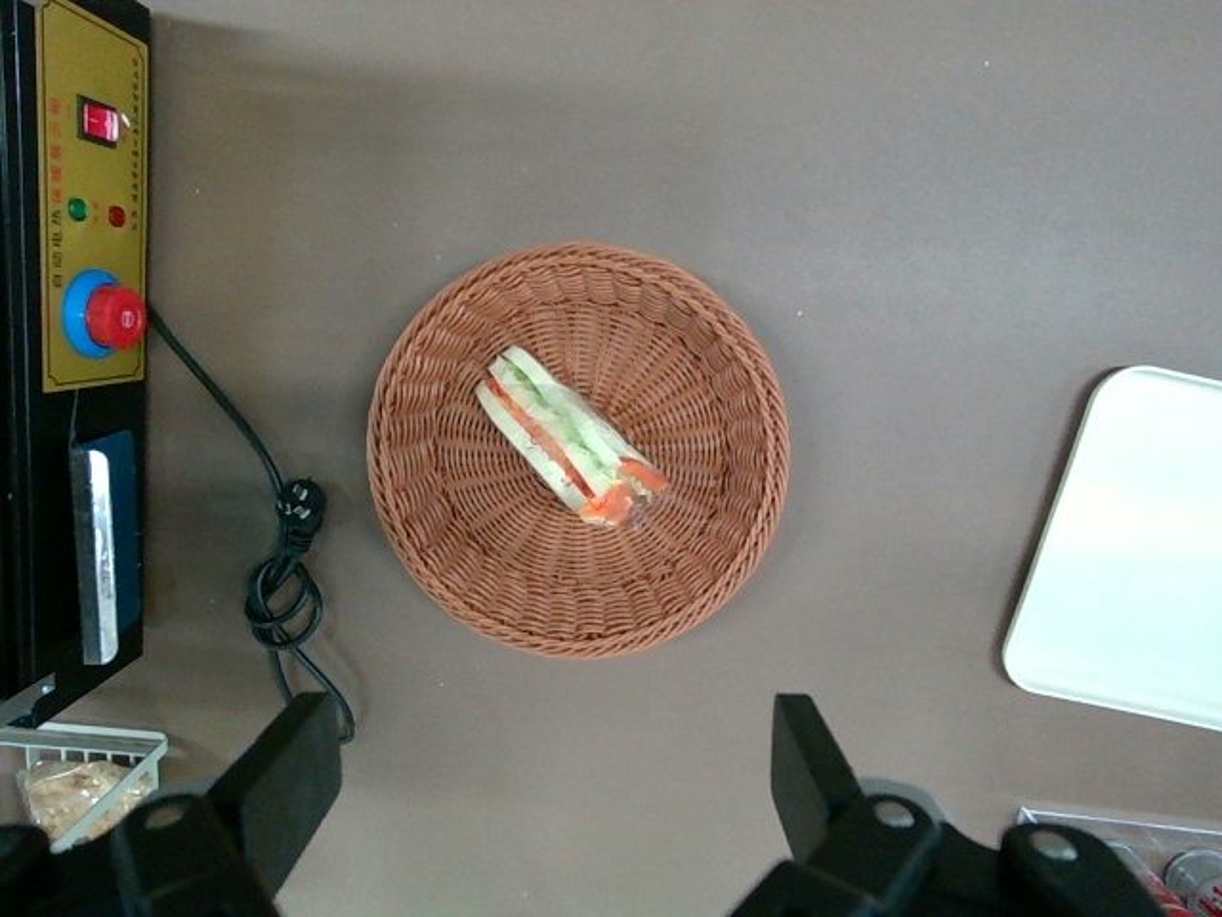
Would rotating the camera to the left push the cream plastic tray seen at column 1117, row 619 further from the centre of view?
yes
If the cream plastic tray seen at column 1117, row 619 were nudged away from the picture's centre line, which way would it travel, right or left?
right
